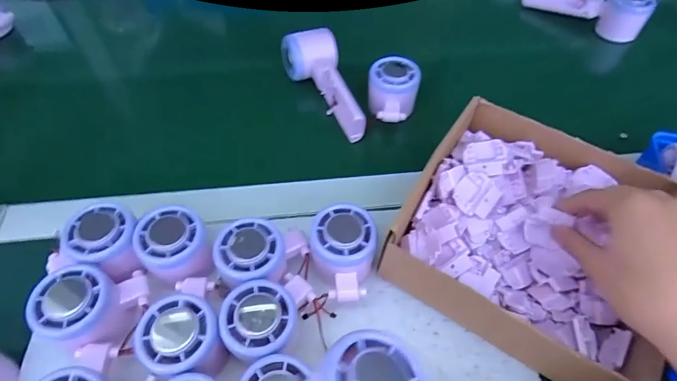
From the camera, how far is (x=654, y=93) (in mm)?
800

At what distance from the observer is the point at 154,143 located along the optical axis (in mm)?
769

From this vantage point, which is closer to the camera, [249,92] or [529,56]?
[529,56]

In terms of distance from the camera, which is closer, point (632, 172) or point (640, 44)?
point (632, 172)

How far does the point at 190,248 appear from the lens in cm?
34.5

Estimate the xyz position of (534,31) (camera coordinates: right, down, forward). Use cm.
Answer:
(29.2, -23.7, 64.3)

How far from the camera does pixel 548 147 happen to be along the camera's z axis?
16.64 inches

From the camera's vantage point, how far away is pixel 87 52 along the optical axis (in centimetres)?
74.9

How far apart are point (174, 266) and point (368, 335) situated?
7.42 inches

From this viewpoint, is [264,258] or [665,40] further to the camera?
[665,40]

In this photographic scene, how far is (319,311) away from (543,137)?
272mm

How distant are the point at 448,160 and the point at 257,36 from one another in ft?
1.826

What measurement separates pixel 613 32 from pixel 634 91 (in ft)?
0.915

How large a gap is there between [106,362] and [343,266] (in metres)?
0.188

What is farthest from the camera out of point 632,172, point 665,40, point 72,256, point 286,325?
point 665,40

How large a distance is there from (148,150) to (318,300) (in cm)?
52.7

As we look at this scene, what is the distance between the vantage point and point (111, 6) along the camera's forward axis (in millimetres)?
735

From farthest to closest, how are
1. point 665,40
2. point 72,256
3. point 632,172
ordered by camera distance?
point 665,40, point 632,172, point 72,256

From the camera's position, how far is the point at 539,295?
35.9 centimetres

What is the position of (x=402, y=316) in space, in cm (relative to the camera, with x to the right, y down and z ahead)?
(5.5, 10.8, 36.9)

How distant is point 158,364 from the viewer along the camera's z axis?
0.294 metres

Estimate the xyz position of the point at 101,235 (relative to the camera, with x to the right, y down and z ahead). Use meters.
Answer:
(-0.188, 0.036, 0.342)

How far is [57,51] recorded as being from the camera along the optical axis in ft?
2.060
